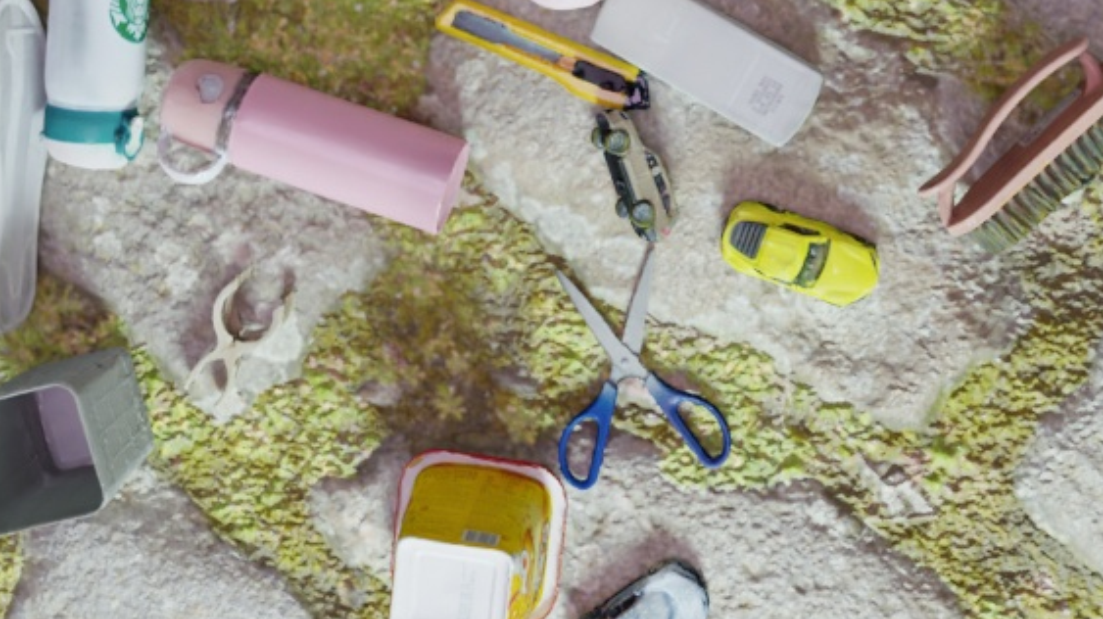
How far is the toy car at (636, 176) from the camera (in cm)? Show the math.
Edges: (609, 109), (657, 241)
Actual size across the line of sight ≈ 9.1 cm
Apparent size = sqrt((657 - 609)^2 + (241 - 109)^2) = 140 px
Focal length ≈ 1800 px
Depth = focal length * actual size / apparent size = 1800 * 9.1 / 140 = 117.0 cm
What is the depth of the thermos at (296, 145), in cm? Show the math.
Edges: (160, 114), (463, 177)
Actual size across the line of sight ≈ 20.3 cm
Apparent size = sqrt((463 - 160)^2 + (177 - 114)^2) = 309 px
Depth = focal length * actual size / apparent size = 1800 * 20.3 / 309 = 118.3 cm
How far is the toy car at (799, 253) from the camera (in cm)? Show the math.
Edges: (722, 227), (878, 280)
Actual size across the line of sight ≈ 10.6 cm
Apparent size = sqrt((878 - 722)^2 + (280 - 227)^2) = 165 px
Depth = focal length * actual size / apparent size = 1800 * 10.6 / 165 = 115.6 cm
